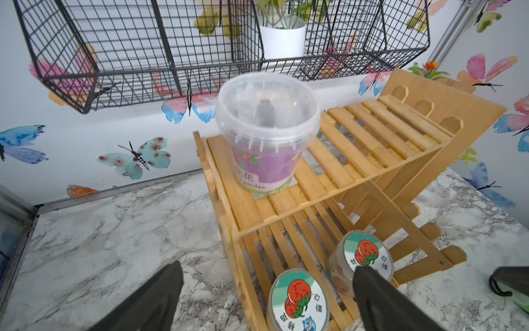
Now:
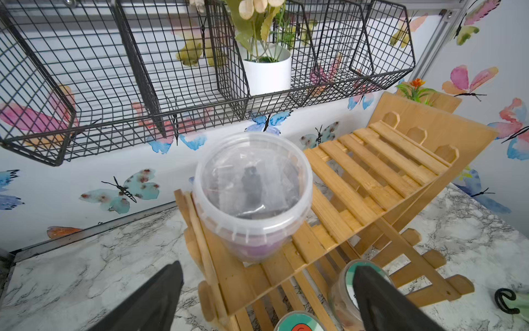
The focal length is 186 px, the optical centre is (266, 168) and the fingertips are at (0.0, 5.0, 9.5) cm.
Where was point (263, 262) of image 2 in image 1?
[270, 196]
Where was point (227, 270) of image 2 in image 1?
[239, 198]
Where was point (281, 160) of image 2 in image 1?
[293, 97]
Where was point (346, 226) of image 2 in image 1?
[348, 176]
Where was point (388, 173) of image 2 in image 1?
[392, 138]
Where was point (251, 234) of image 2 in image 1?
[265, 143]
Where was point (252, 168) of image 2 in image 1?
[267, 100]
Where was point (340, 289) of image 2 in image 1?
[338, 256]
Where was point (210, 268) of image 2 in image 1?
[223, 195]
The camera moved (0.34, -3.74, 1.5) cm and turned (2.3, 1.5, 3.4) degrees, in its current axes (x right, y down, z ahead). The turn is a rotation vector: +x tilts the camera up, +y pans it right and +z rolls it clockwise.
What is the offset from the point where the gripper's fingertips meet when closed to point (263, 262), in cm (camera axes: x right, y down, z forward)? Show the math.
In image 1: (270, 196)
Lens distortion: small
Corrected for the turn = (270, 196) rotated by (-2.3, -1.5, -3.4) degrees = (267, 204)
Shift in y = 204 - 262 = -58 px
Pixels from centre = 204 - 168 = 36 px
Depth = (focal length × move down - pixels from centre × move ahead) / shift = (186 × (-3.74) - 36 × 1.5) / (-58) = (-695.64 - 54) / (-58) = -749.64 / (-58) = 12.9 cm
Right of the camera ≈ -0.3 cm
Down from the camera ≈ 6.1 cm
From the fingertips = (right, down, depth) - fingertips = (-0.3, 6.1, 12.9) - (0.0, 5.0, 9.5) = (-0.3, 1.1, 3.4) cm
Would the fingertips close on that exact spot? no
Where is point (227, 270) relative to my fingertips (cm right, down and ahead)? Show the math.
In image 1: (239, 198)
Lens distortion: small
Corrected for the turn = (239, 198) rotated by (-2.3, -1.5, -3.4) degrees = (236, 208)
Shift in y = 208 - 270 = -62 px
Pixels from centre = 208 - 168 = 40 px
Depth = (focal length × move down - pixels from centre × move ahead) / shift = (186 × (-3.74) - 40 × 1.5) / (-62) = (-695.64 - 60) / (-62) = -755.64 / (-62) = 12.2 cm
Right of the camera ≈ -2.6 cm
Down from the camera ≈ 6.3 cm
From the fingertips = (right, down, depth) - fingertips = (-2.6, 6.3, 12.2) - (0.0, 5.0, 9.5) = (-2.6, 1.3, 2.7) cm
Would the fingertips close on that exact spot? no
